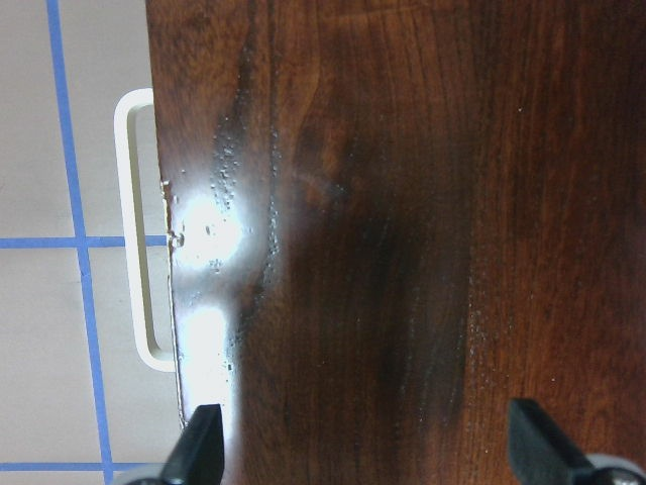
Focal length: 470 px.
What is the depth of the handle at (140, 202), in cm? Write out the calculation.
Real size: about 16.5 cm
Edges: (131, 91), (154, 368)
Size in the image = sqrt((154 - 131)^2 + (368 - 91)^2) = 278 px
Depth = focal length * real size / size in the image = 470 * 16.5 / 278 = 27.9 cm
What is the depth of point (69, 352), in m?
0.47
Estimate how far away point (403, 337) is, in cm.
23.7
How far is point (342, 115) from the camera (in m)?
0.21
